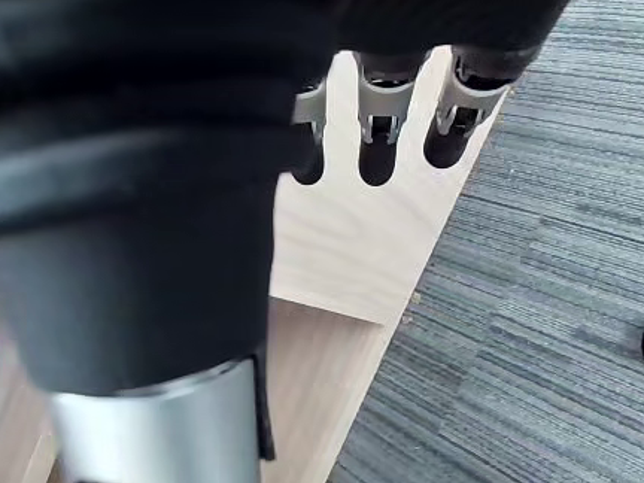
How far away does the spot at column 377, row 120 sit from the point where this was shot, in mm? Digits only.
162
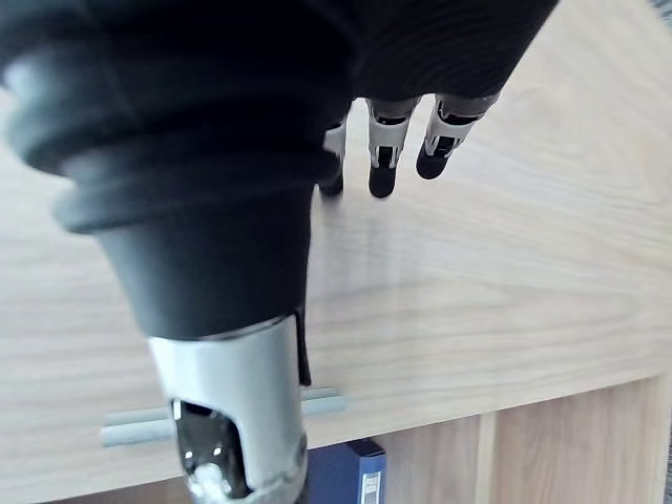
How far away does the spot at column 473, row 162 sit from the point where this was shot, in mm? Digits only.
227
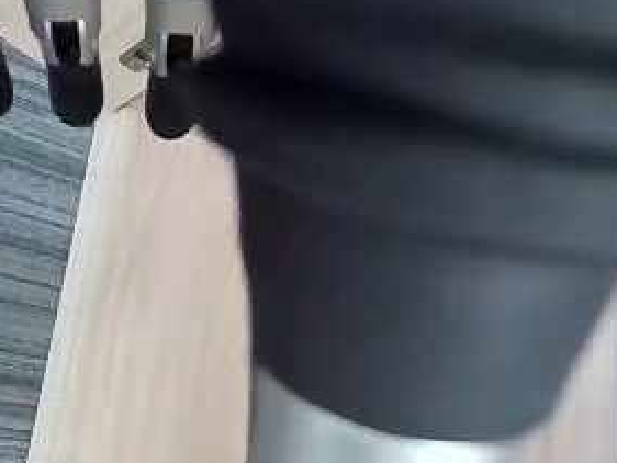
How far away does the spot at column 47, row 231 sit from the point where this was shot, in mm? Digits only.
615
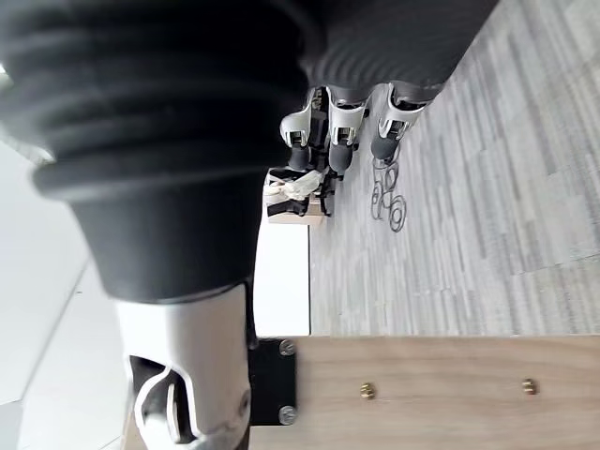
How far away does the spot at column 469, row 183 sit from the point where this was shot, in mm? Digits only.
990
